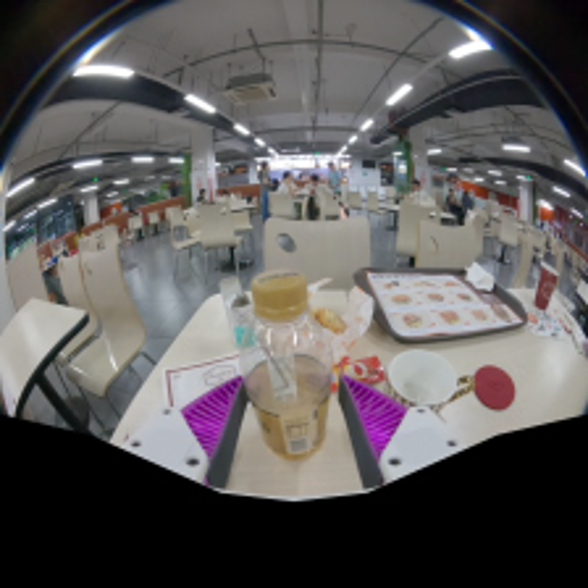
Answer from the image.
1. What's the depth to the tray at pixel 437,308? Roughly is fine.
I'd estimate 40 centimeters.
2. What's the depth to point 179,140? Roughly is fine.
I'd estimate 519 centimeters.
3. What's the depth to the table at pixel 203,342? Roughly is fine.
I'd estimate 36 centimeters.
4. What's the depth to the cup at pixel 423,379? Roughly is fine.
I'd estimate 20 centimeters.
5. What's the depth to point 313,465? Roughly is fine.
I'd estimate 17 centimeters.
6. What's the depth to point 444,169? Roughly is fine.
I'd estimate 557 centimeters.
